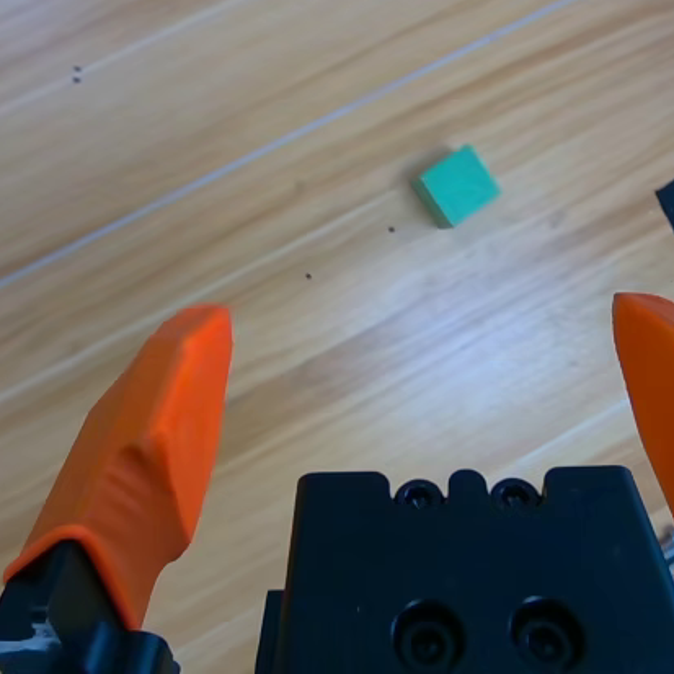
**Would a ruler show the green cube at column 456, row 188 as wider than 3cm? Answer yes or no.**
Yes.

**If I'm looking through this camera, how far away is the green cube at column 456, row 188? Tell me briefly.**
The green cube at column 456, row 188 is at a depth of 16.5in.

